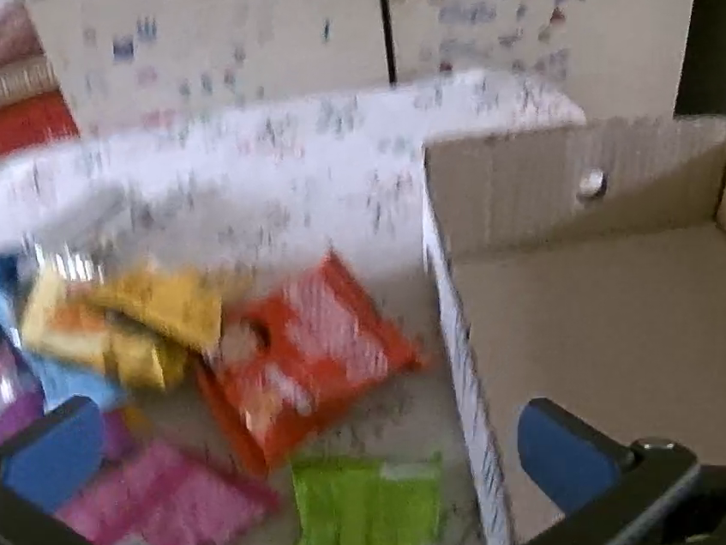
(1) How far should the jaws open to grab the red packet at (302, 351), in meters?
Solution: roughly 0.092 meters
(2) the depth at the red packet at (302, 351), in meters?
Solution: roughly 0.297 meters
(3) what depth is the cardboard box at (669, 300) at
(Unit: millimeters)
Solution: roughly 305 millimeters
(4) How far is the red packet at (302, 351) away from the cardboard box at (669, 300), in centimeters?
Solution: roughly 19.8 centimeters
